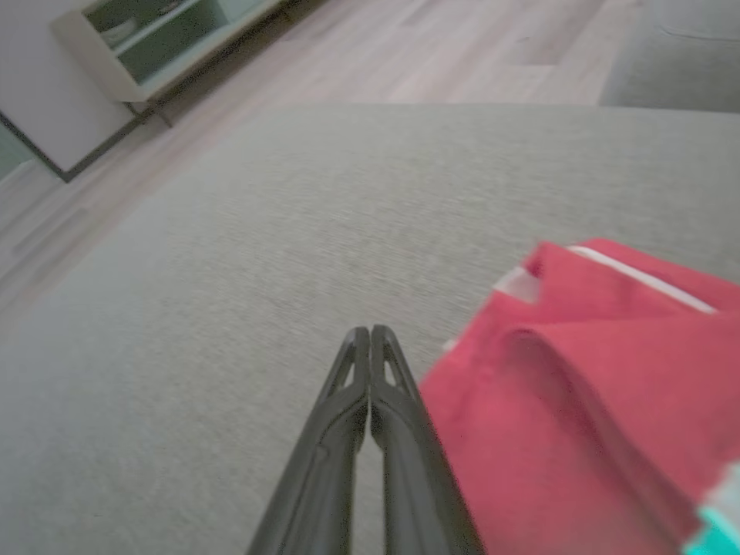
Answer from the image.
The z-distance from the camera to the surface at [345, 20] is 1.84 m.
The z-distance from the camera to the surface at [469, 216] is 0.21 m.
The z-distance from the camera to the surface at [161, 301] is 0.26 m.
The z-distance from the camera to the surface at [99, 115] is 1.79 m.
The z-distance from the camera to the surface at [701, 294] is 0.13 m.
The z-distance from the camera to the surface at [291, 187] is 0.30 m.
